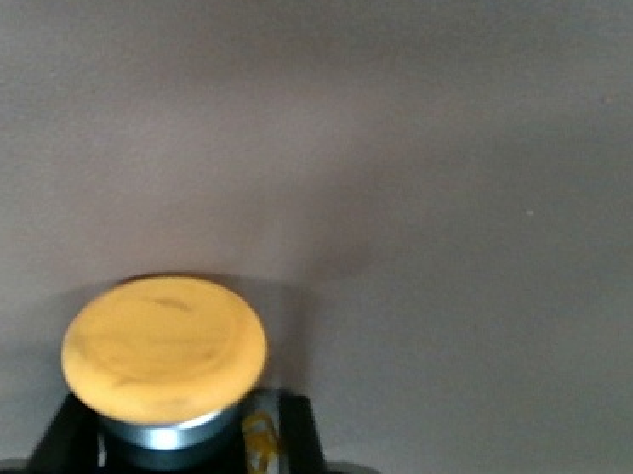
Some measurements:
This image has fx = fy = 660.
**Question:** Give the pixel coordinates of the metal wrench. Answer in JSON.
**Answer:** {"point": null}

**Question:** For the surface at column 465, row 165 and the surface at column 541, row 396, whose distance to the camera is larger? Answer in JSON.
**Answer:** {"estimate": "surface at column 541, row 396"}

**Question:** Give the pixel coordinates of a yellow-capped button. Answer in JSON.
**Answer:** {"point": [164, 349]}

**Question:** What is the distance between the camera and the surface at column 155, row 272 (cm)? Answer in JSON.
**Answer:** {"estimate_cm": 13.8}

